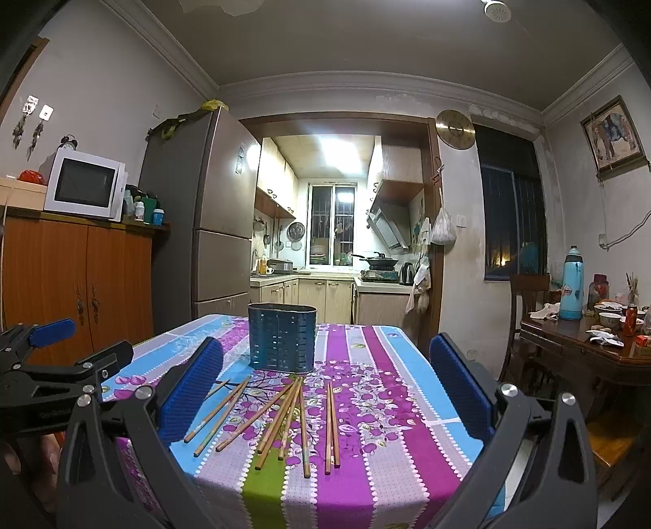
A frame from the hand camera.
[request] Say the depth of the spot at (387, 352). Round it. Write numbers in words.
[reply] Sixty-five centimetres
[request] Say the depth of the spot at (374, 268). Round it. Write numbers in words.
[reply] Two hundred sixty centimetres
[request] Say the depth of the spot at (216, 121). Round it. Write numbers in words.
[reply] One hundred five centimetres
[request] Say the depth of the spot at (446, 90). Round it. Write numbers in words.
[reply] One hundred fifty-one centimetres
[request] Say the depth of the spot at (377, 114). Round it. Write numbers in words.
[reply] One hundred sixty-one centimetres
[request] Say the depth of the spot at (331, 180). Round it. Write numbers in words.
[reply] Three hundred eighty-eight centimetres
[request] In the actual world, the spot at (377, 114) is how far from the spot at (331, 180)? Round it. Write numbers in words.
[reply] Two hundred thirty centimetres
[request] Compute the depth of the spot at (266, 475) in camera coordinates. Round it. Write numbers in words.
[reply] Twenty-one centimetres
